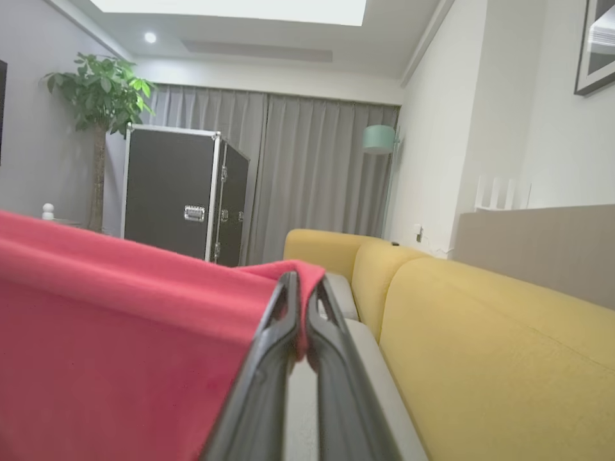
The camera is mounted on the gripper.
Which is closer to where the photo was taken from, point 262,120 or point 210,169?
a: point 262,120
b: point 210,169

b

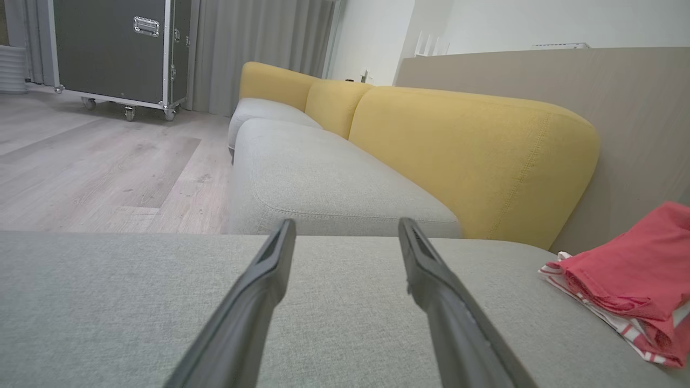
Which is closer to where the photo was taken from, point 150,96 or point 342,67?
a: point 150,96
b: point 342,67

a

